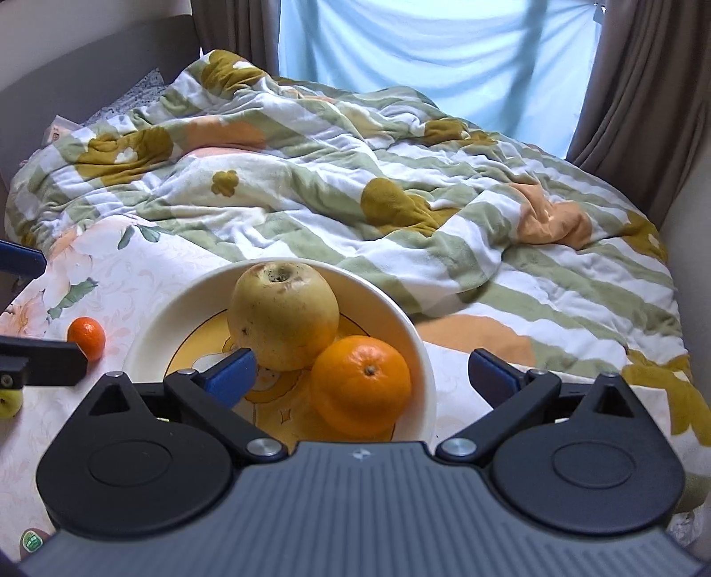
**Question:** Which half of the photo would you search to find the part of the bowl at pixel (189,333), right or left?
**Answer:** Left

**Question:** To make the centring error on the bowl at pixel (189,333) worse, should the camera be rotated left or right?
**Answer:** Right

